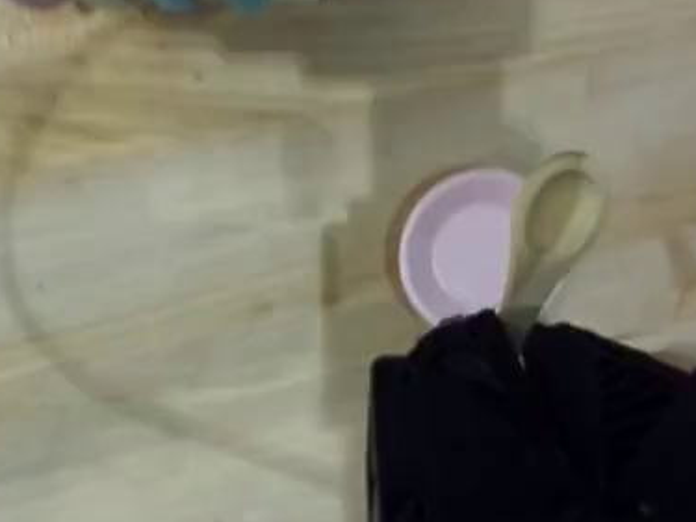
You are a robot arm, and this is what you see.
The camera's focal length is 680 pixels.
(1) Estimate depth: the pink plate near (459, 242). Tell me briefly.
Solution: 0.318 m from the camera.
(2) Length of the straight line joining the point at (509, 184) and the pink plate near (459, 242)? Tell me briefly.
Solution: I'd say 0.035 m.
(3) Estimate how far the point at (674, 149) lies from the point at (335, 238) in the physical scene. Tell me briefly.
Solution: Just about 0.169 m.
